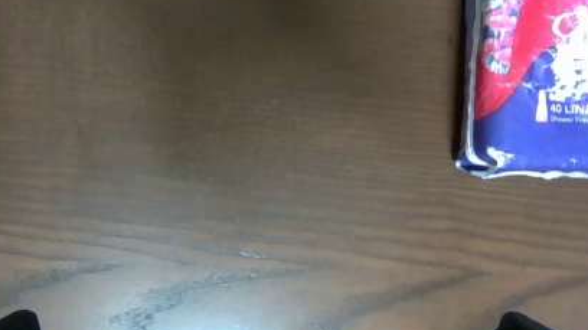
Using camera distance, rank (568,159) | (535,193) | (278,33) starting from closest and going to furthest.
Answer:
(568,159) → (278,33) → (535,193)

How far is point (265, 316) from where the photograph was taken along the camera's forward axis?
0.899 feet

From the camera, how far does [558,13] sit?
0.807ft

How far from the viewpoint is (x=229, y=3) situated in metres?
0.27

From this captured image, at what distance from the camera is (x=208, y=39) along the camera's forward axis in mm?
272

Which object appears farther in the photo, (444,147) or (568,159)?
(444,147)

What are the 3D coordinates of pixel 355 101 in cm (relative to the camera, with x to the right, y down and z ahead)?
(3.6, -3.8, 28.6)

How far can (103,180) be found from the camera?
0.26 metres

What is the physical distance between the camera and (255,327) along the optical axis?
0.895 ft

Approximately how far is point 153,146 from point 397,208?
0.15 meters

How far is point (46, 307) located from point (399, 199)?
215mm

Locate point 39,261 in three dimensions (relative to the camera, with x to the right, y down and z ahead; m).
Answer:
(-0.143, 0.054, 0.253)

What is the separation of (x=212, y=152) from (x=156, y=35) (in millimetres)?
75

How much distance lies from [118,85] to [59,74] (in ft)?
0.11

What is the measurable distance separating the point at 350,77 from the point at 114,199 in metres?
0.16

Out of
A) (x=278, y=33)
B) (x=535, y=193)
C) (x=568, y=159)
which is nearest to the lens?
(x=568, y=159)

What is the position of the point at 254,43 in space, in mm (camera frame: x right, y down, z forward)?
(-24, -71, 276)

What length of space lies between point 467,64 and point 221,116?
0.15 metres

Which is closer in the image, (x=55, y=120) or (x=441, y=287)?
(x=55, y=120)

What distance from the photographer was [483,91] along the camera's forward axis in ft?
0.83

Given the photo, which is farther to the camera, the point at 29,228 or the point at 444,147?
the point at 444,147

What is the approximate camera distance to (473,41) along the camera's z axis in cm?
27.0

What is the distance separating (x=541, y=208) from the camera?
0.30 metres
